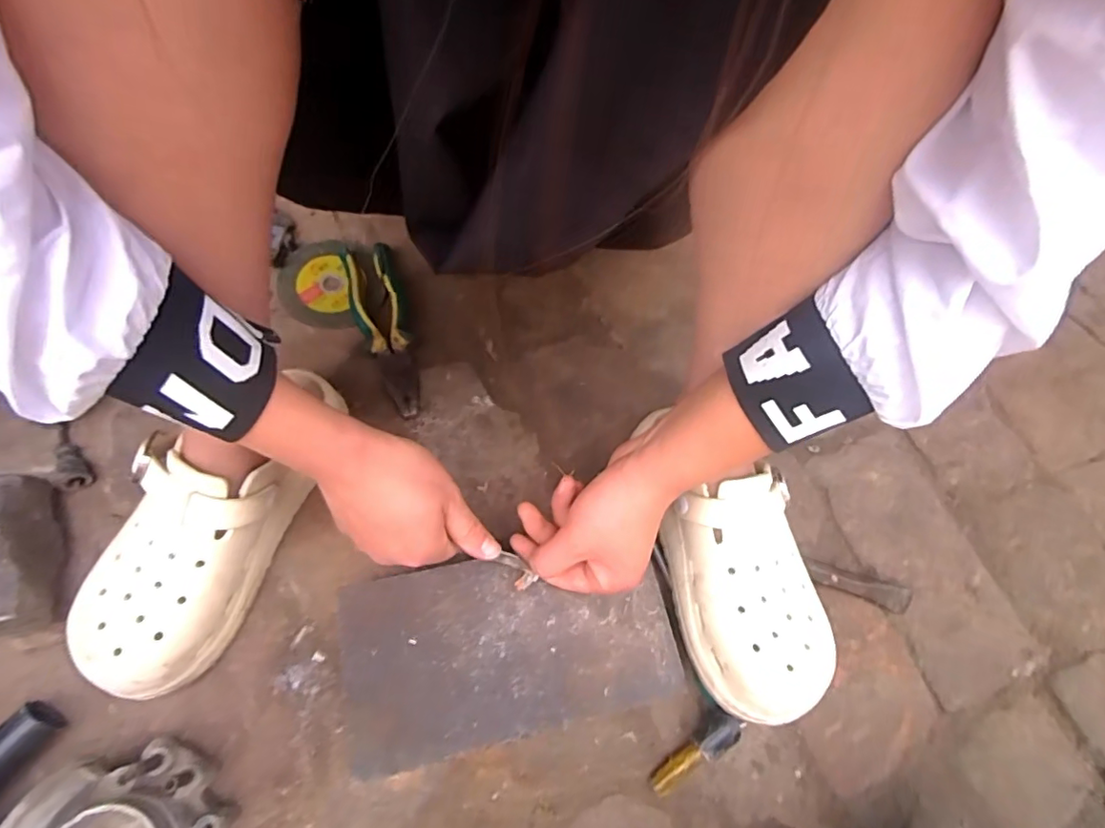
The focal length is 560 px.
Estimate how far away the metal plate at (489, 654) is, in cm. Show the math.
Opposite edges: (342, 687), (668, 615)
Physical size across the view ≈ 23.0 cm
Size in the image = √((668 - 342)² + (687 - 615)²) = 334 px
Distance = focal length · physical size / size in the image = 560 · 23.0 / 334 = 38.6 cm
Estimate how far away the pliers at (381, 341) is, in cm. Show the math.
Opposite edges: (372, 246), (406, 418)
Physical size across the view ≈ 16.9 cm
Size in the image = √((406 - 372)² + (418 - 246)²) = 175 px
Distance = focal length · physical size / size in the image = 560 · 16.9 / 175 = 54.1 cm
